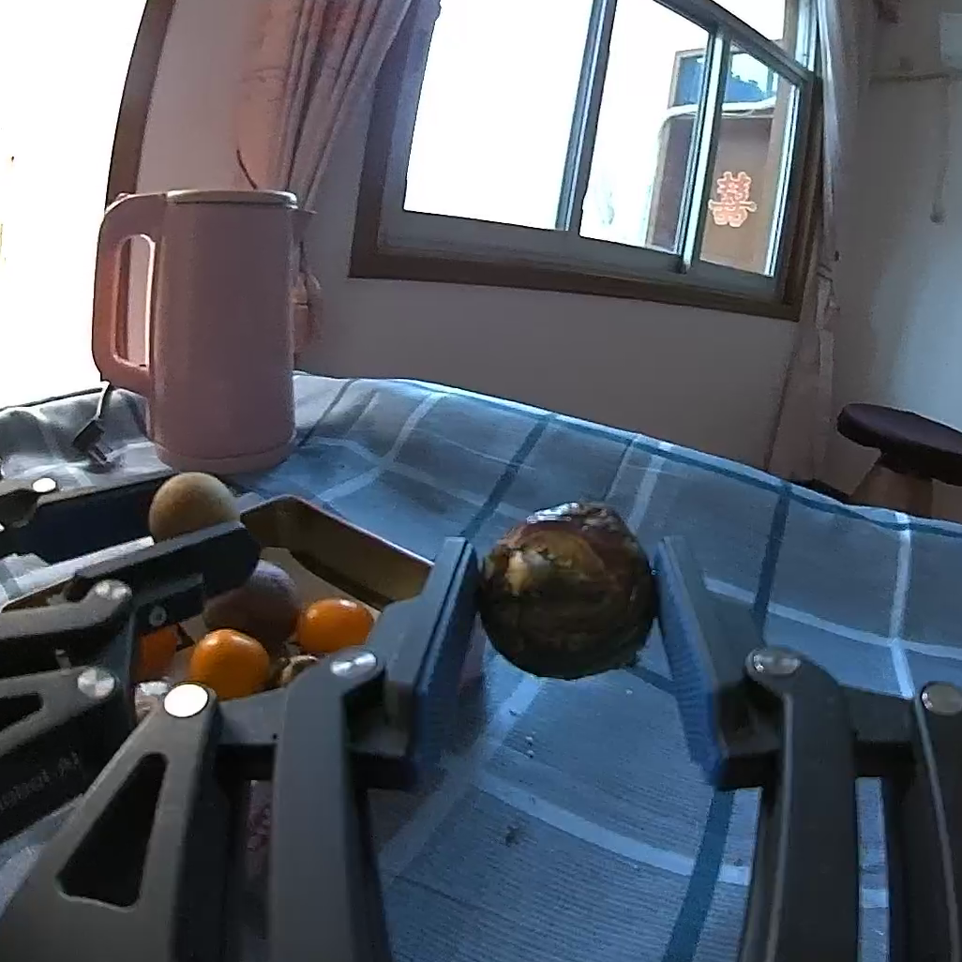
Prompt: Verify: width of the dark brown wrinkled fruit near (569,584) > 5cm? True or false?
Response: false

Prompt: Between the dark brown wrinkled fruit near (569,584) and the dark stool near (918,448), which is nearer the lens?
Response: the dark brown wrinkled fruit

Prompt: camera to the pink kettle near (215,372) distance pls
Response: 39.2cm

